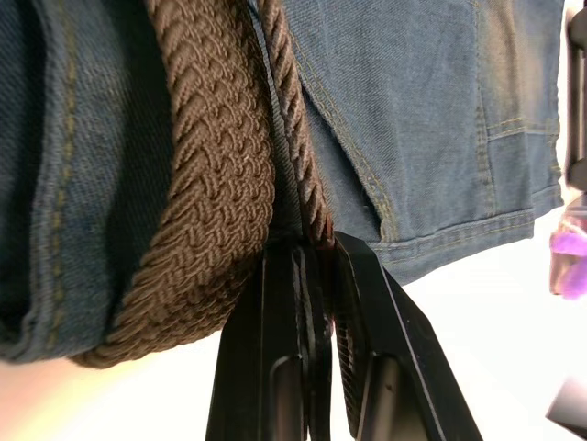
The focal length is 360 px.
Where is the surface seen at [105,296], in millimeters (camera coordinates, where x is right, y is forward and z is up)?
(-39, 74, -17)

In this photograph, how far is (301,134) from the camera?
0.080 m

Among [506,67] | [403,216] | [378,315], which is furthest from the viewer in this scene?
[506,67]

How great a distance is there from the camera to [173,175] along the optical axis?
2.73 inches

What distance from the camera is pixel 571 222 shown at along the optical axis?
395mm

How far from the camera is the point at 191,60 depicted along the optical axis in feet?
0.232

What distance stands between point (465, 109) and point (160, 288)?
21.8cm

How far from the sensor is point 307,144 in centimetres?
8.1

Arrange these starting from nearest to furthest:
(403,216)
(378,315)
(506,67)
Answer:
(378,315) < (403,216) < (506,67)

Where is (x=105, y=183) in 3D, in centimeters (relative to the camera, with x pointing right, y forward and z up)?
(-4.0, 7.7, 0.7)

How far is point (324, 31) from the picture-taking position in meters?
0.138

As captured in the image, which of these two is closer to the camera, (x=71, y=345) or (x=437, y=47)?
(x=71, y=345)

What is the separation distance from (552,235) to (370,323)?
15.49 inches

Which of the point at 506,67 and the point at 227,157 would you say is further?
the point at 506,67

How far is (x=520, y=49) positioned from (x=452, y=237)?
17.0 centimetres

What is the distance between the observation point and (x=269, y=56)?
0.256ft

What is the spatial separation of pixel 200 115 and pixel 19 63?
3.8 cm

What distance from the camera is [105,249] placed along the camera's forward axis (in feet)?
0.250

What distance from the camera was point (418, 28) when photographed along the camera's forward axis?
184 millimetres

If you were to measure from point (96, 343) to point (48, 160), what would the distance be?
1.51 inches

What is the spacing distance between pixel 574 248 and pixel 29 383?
18.94 inches

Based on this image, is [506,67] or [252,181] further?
[506,67]

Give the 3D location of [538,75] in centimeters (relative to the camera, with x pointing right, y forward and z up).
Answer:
(21.3, 31.0, 12.2)
